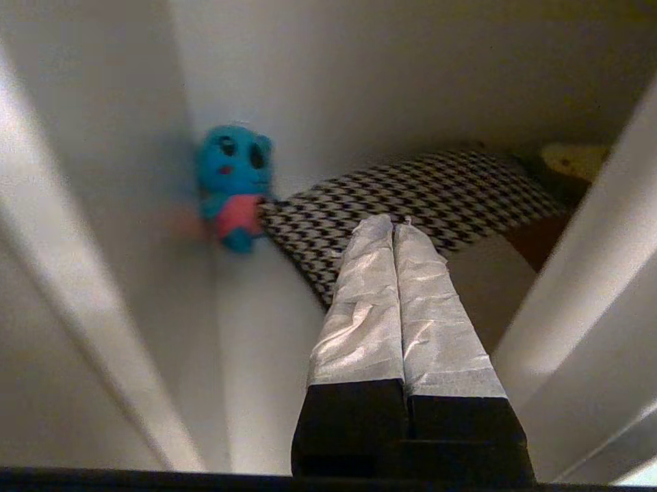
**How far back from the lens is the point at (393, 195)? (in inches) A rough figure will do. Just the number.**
23

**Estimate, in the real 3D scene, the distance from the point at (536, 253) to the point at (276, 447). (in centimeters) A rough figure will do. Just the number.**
37

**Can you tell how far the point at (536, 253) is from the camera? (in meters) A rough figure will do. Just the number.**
0.53

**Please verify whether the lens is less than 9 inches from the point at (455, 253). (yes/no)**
no

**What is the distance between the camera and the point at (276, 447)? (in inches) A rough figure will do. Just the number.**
17

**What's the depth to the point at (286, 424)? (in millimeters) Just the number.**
459

